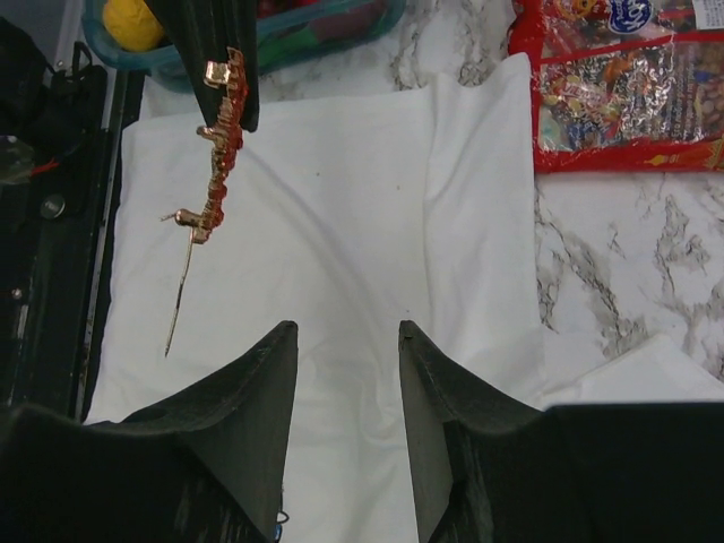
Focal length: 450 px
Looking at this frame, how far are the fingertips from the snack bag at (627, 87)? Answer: 37.9 cm
